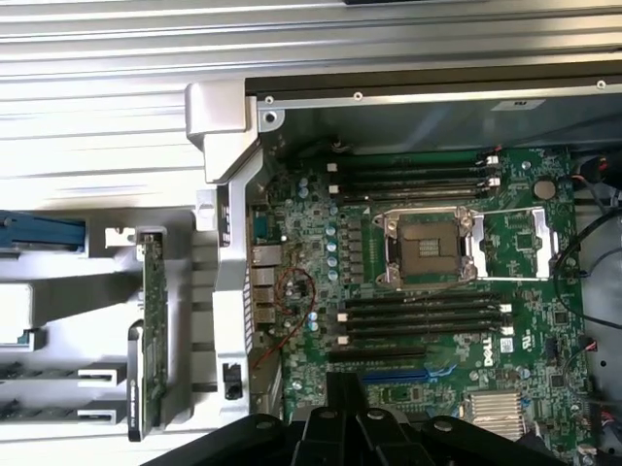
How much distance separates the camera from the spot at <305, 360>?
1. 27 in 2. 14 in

2

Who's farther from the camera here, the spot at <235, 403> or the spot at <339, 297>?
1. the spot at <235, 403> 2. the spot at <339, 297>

2

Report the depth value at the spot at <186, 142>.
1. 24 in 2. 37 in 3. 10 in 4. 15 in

4

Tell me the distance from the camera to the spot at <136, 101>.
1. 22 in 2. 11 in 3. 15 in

3

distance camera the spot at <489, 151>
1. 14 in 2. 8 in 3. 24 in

1

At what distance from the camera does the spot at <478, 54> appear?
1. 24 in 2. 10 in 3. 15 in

3

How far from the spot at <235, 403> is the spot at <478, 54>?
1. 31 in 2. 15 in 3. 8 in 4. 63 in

2

